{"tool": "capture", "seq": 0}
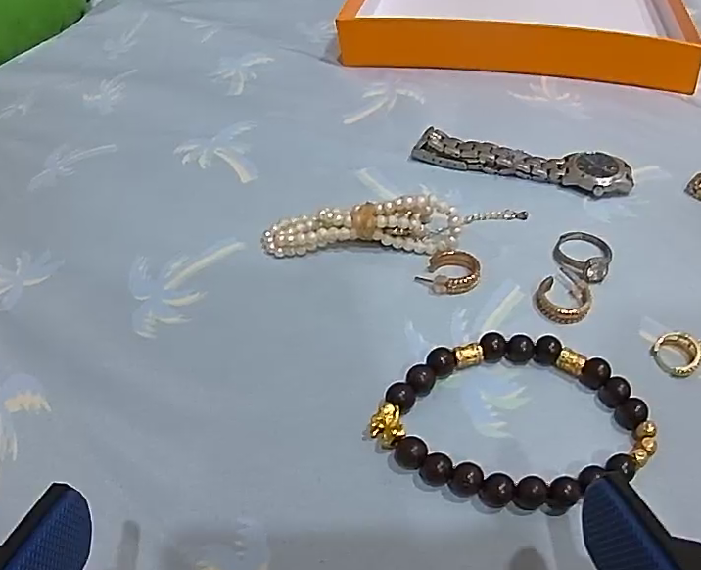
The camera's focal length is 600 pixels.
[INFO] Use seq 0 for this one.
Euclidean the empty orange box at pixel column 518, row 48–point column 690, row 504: 249 millimeters
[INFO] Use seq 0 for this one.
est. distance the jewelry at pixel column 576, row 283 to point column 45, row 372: 176 millimeters
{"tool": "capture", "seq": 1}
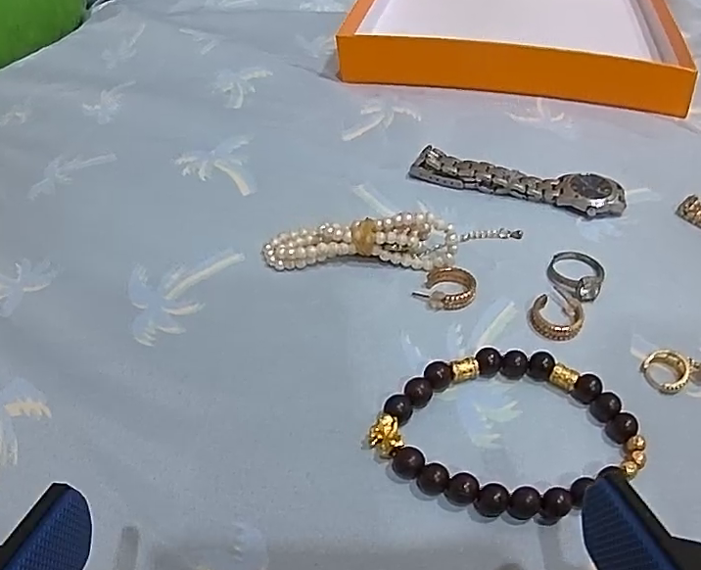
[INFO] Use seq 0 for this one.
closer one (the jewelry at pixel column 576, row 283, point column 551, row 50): The jewelry at pixel column 576, row 283
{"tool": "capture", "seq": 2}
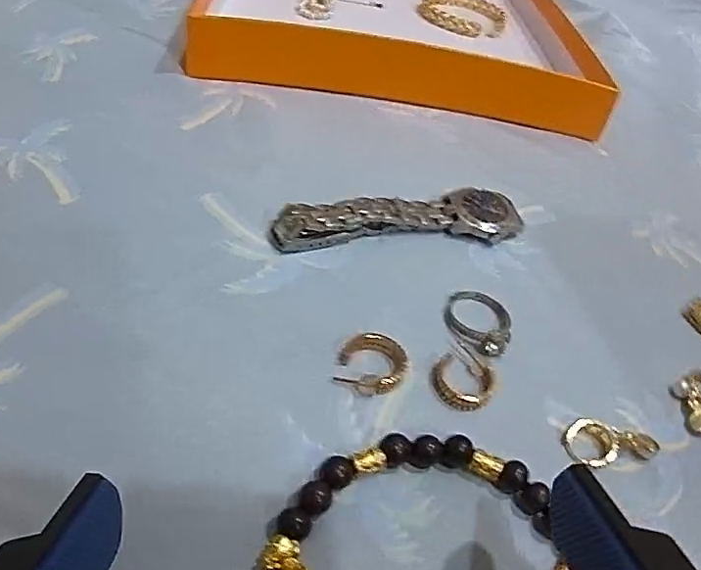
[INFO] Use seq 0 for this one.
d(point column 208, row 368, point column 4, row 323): 92 millimeters
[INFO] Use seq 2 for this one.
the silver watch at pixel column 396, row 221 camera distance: 199 millimeters
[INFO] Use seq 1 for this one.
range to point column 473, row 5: 427 millimeters
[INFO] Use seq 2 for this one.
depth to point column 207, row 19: 237 millimeters
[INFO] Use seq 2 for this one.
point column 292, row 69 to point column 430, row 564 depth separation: 131 millimeters
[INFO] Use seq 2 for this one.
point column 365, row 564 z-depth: 122 millimeters
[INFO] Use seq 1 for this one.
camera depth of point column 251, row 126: 304 millimeters
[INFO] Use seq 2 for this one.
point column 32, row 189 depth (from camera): 187 millimeters
